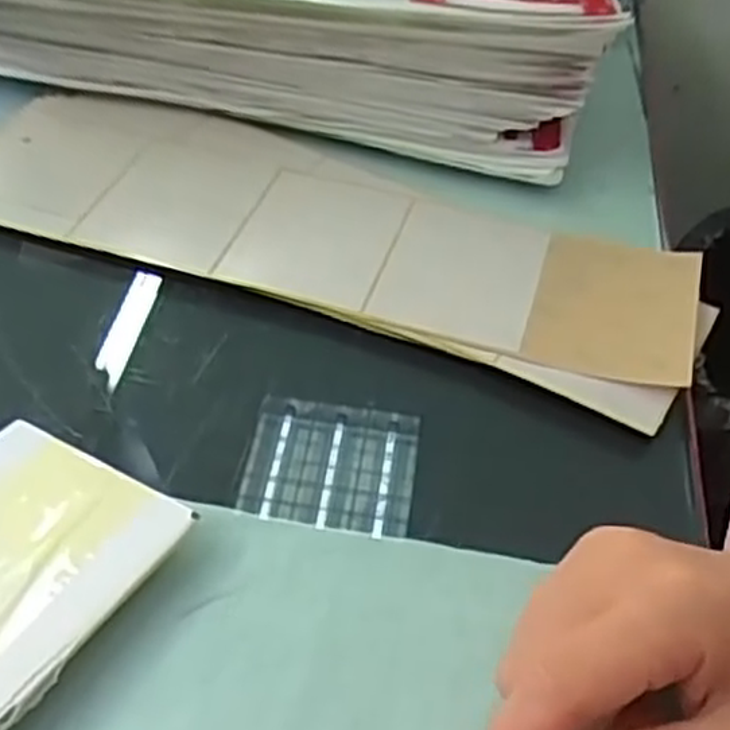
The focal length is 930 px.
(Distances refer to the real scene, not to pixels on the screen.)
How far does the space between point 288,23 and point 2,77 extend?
0.526 ft

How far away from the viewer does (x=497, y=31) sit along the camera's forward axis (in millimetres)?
459

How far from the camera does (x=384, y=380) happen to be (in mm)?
387

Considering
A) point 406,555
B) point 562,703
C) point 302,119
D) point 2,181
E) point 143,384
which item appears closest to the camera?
point 562,703

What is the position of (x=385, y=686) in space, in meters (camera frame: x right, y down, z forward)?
(0.006, 0.099, 0.277)

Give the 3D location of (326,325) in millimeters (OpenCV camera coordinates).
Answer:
(-16, -16, 394)

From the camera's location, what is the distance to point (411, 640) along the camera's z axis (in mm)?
291

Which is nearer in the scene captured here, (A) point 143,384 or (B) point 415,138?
(A) point 143,384

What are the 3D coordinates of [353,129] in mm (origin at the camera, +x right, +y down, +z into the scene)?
(-6, -115, 485)

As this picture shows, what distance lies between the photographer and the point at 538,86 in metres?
0.472

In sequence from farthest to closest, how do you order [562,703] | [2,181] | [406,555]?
[2,181] → [406,555] → [562,703]

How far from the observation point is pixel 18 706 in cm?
24.7

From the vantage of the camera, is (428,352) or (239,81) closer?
(428,352)

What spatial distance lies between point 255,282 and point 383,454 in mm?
92

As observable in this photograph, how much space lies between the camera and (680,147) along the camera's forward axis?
1538 millimetres

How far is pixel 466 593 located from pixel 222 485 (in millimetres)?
97

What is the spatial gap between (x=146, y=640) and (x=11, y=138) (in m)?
0.298

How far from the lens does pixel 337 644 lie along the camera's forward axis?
0.287 metres

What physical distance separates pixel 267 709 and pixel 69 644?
62 mm

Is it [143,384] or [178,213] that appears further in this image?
[178,213]

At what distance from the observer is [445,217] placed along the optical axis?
0.453 metres

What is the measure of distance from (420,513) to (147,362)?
13.3 centimetres

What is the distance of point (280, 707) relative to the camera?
0.880ft
